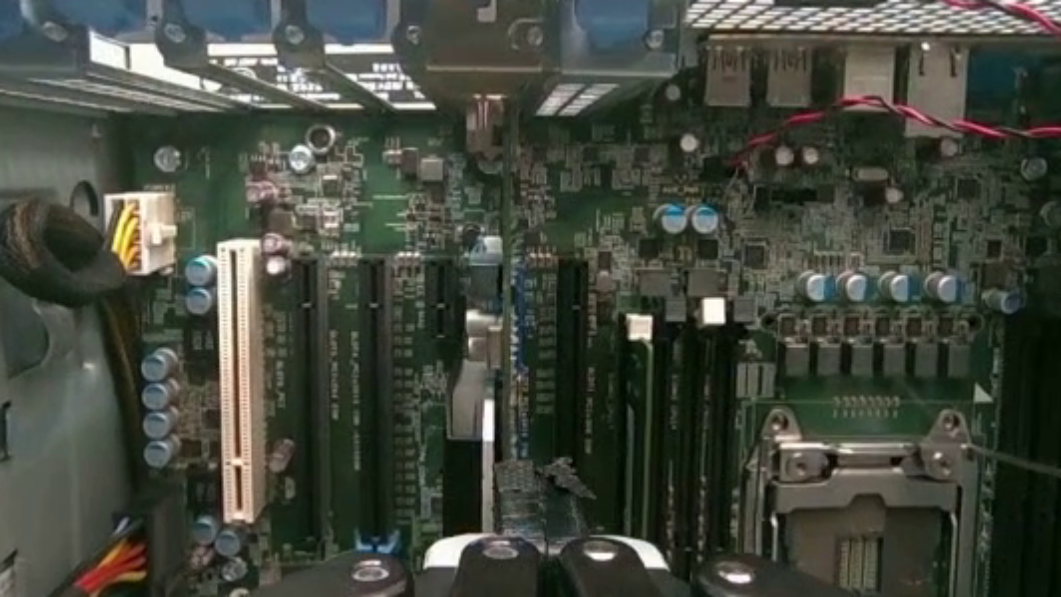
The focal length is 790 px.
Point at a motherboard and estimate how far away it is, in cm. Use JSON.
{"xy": [710, 318], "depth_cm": 22.9}
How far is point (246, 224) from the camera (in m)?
0.244
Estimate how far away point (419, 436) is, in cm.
25.1
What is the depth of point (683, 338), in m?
0.239
